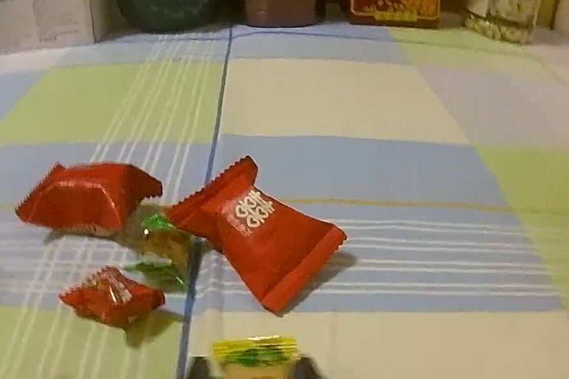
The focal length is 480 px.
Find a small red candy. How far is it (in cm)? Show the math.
Position in the image: (110, 298)
Opposite edges: (100, 321), (123, 275)
Span in the image = sqrt((123 - 100)**2 + (321 - 275)**2) = 51 px
True span ~ 2.1 cm
Depth = focal length * true span / span in the image = 480 * 2.1 / 51 = 19.8 cm
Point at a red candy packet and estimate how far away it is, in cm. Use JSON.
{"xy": [96, 199], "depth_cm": 22.1}
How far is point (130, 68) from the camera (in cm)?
40.4
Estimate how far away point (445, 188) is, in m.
0.259
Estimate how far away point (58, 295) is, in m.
0.196
